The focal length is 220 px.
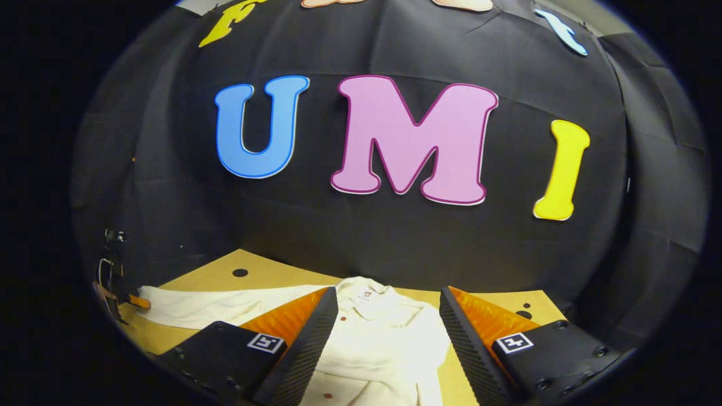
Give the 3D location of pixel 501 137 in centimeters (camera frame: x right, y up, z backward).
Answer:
(31.5, 17.0, -39.5)

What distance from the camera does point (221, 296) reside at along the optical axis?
431mm

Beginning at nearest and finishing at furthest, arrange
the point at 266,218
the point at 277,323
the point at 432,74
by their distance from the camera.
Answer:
the point at 277,323 < the point at 432,74 < the point at 266,218

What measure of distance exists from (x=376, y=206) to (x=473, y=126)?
12.08 inches

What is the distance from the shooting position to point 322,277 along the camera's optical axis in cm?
62.4

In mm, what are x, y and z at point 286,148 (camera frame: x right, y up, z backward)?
(-194, 155, -513)

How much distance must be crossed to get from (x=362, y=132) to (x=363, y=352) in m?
0.518

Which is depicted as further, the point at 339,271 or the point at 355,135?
the point at 339,271

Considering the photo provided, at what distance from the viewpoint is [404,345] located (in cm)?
33.2

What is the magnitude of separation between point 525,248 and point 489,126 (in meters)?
0.390

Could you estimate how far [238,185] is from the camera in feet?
1.949

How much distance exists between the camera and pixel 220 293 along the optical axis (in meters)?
0.443

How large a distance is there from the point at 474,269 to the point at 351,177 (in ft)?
1.424

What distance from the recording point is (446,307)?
11.5cm

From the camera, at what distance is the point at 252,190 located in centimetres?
58.6

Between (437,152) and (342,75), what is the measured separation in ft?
1.025

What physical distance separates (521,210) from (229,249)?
0.960 meters

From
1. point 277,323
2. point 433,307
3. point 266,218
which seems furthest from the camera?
point 266,218

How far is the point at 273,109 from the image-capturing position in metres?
0.489

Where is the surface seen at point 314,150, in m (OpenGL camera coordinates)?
(-0.115, 0.141, -0.502)

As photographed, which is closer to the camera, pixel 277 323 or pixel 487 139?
pixel 277 323

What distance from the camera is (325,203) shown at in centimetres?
54.3

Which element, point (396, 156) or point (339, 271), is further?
point (339, 271)
